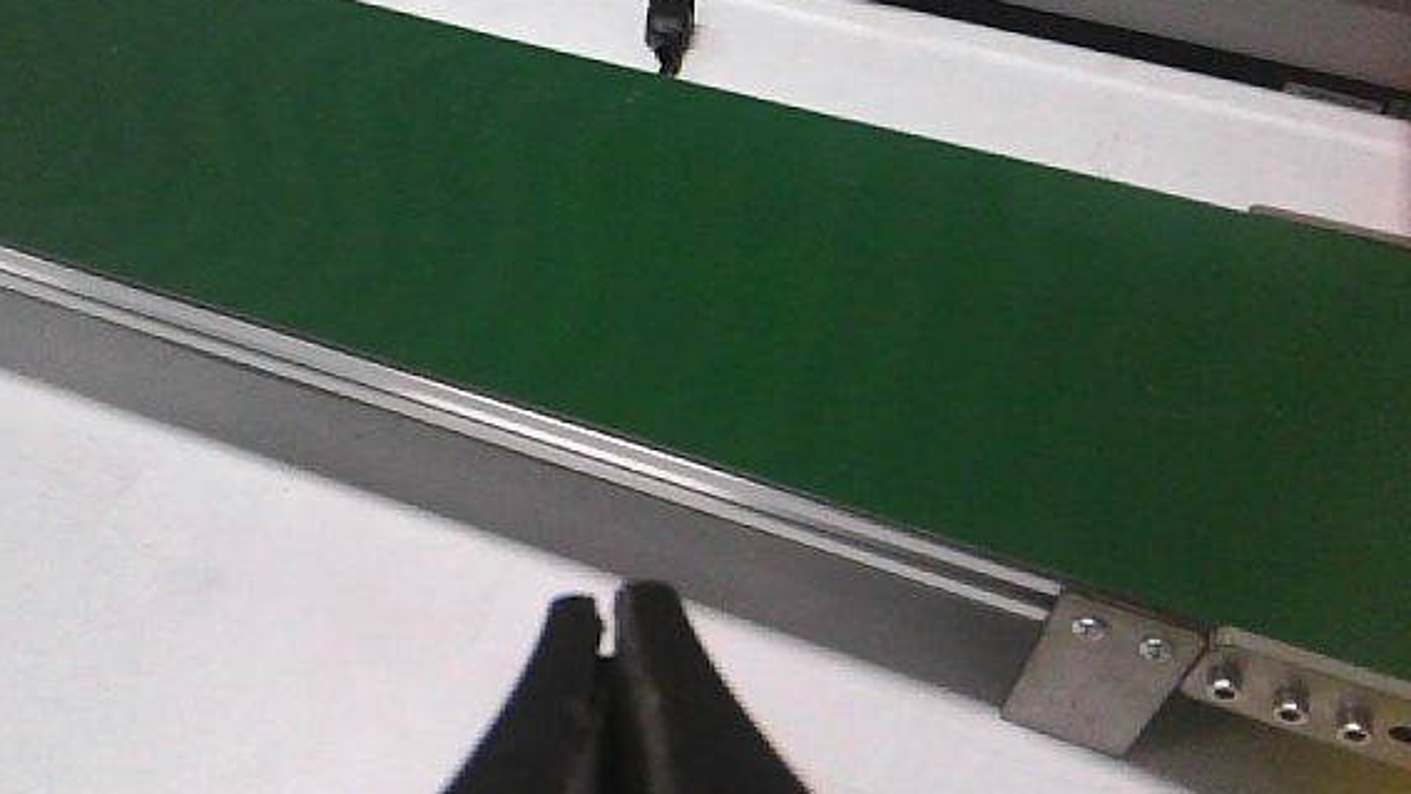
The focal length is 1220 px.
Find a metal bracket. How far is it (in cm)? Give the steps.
Pixel: (1103, 665)
Endpoints: (1038, 642), (1160, 703)
Apparent span = sqrt((1160 - 1038)^2 + (703 - 642)^2) = 136 px
Real span: about 3.3 cm
Distance = focal length * real span / apparent span = 1220 * 3.3 / 136 = 29.6 cm
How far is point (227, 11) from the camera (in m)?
0.447
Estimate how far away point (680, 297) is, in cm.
35.4
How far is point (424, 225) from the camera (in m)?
0.374
